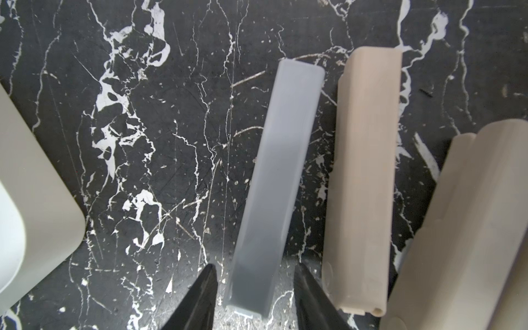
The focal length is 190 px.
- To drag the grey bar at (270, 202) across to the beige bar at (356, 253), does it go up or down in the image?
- down
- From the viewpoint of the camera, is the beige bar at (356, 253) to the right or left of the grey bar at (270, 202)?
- right
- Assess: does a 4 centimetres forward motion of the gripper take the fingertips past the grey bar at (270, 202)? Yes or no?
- yes
